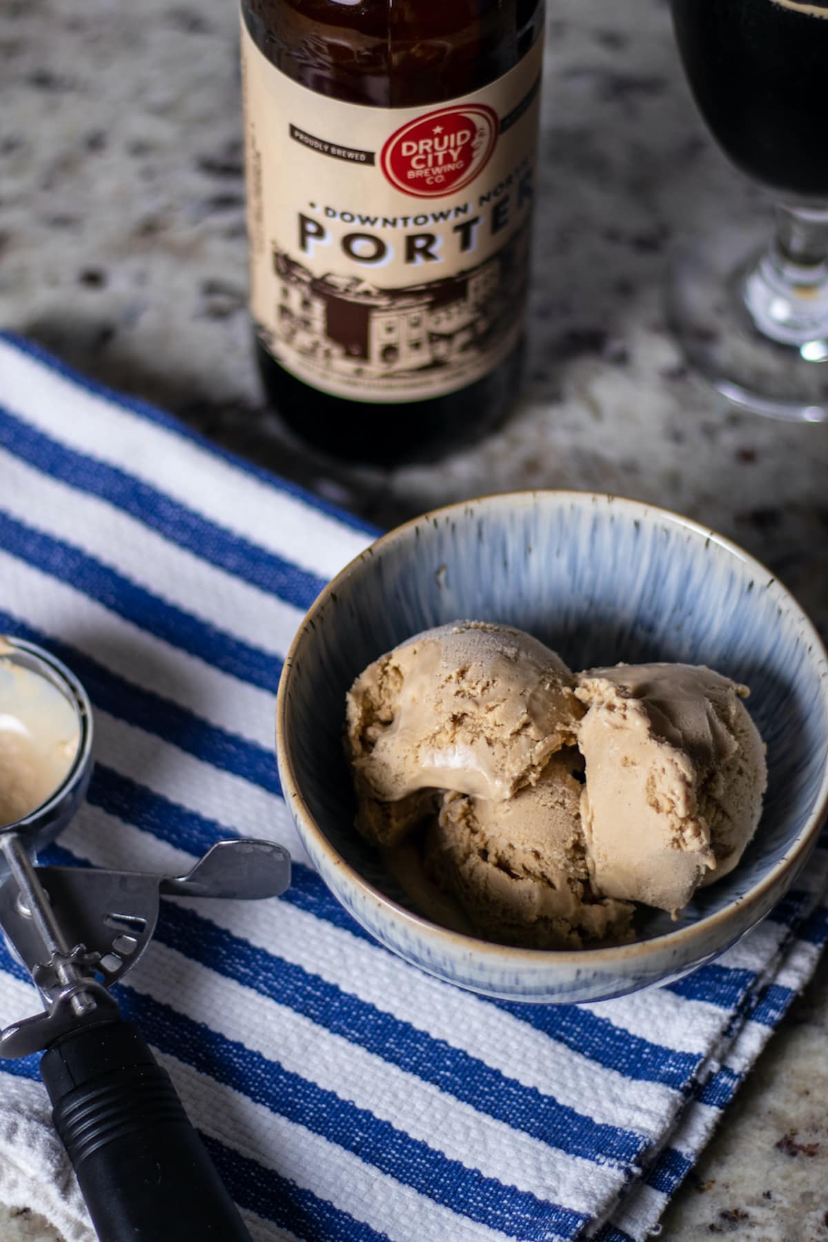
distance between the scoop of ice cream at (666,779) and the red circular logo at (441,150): 15.8 cm
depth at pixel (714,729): 45.5 cm
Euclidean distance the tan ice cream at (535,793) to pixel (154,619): 12.7 cm
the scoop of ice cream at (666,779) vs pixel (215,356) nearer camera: The scoop of ice cream at (666,779)
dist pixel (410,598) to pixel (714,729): 8.4 cm
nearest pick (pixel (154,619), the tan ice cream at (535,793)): The tan ice cream at (535,793)
